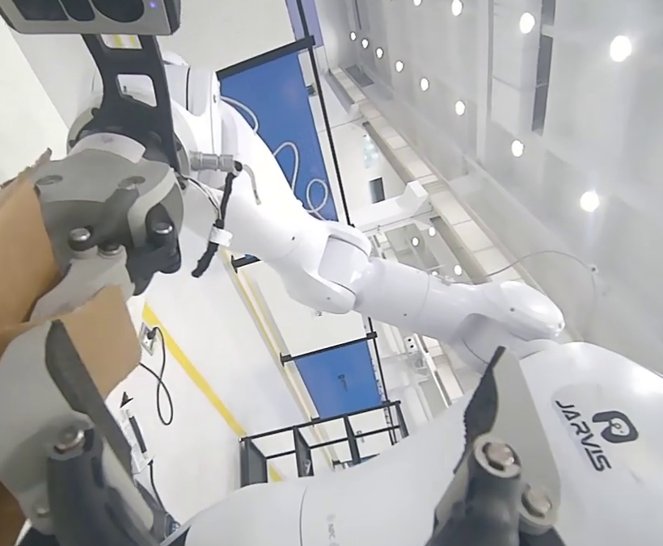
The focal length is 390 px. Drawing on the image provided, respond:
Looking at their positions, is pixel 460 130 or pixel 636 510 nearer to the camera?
pixel 636 510

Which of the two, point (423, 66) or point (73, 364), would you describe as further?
point (423, 66)

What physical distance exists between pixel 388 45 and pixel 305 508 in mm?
7492

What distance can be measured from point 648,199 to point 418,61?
4064 mm

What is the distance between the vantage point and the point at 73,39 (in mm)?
1918

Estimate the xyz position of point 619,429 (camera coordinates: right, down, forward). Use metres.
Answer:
(0.252, 0.134, 0.333)

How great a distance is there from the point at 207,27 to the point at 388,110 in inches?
187.72

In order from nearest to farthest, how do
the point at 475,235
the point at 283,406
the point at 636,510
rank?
1. the point at 636,510
2. the point at 283,406
3. the point at 475,235

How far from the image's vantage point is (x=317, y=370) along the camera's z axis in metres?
4.23

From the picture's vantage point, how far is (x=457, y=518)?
0.211ft

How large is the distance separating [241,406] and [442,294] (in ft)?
8.18

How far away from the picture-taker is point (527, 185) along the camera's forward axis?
17.268 feet

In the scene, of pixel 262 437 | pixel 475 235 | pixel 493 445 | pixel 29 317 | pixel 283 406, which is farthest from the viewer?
pixel 475 235

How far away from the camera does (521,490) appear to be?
0.07 metres

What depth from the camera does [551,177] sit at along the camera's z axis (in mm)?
4904

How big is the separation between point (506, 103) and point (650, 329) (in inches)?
121.92

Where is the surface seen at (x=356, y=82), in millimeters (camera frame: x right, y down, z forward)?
(391, -3120, 6902)

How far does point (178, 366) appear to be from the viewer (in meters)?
1.95

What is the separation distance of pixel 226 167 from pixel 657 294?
192.77 inches

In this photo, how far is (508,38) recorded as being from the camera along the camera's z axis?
4.91 metres

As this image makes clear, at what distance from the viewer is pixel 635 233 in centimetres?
403.0

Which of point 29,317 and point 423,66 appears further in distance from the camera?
point 423,66

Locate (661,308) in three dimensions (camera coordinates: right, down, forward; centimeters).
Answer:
(322.1, 34.4, 390.9)
